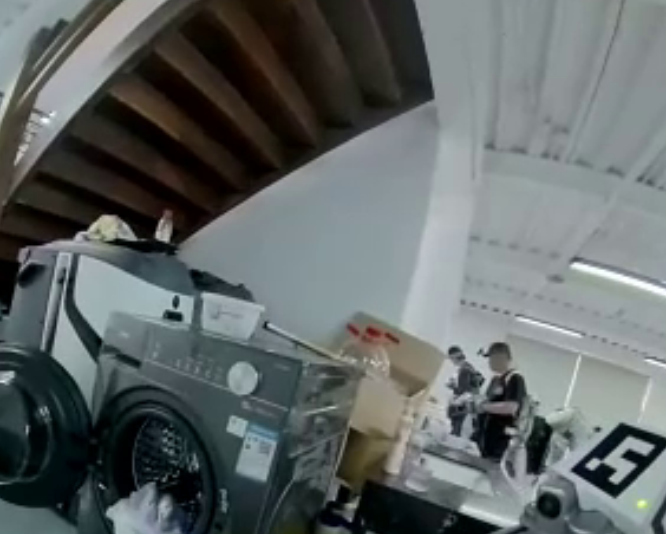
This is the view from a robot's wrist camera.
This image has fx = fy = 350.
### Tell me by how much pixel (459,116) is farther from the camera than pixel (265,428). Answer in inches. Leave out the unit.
60.5

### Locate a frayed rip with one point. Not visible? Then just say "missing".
missing

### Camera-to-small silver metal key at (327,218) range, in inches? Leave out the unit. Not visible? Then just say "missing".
missing

